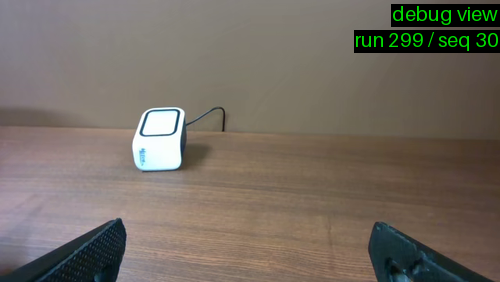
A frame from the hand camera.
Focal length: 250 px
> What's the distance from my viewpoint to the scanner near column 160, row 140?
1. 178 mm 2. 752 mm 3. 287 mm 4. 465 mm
4
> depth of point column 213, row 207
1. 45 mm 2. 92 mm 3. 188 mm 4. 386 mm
4
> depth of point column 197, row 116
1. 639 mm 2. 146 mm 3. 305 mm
1
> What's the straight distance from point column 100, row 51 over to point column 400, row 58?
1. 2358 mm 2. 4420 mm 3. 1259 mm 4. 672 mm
4
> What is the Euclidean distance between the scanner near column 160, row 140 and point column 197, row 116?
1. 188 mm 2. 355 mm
1
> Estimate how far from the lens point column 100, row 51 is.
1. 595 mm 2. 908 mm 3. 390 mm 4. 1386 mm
1
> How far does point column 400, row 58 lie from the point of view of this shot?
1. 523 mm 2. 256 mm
1
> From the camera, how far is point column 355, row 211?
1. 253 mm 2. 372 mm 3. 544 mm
2
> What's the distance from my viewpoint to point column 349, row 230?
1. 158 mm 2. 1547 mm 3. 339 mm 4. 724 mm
3
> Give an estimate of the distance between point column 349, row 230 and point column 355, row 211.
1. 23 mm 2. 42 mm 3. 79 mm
2
